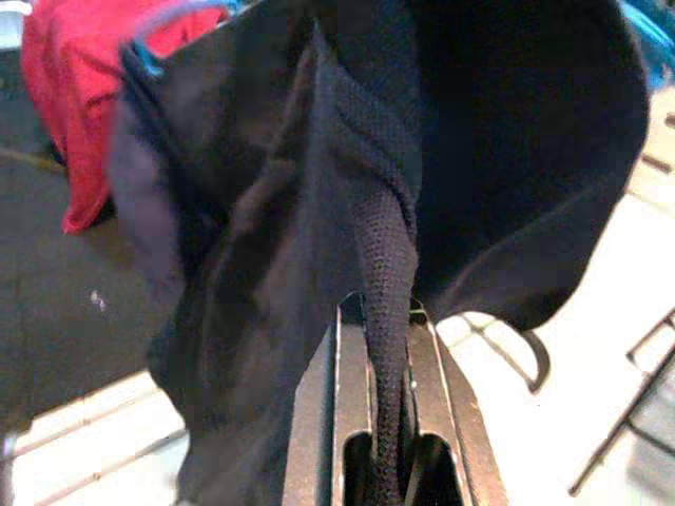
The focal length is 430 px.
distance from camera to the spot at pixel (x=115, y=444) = 0.860 metres
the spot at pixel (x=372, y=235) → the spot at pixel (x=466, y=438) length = 0.035 metres
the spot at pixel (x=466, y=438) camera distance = 0.061 metres
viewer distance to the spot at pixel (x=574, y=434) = 0.890 metres
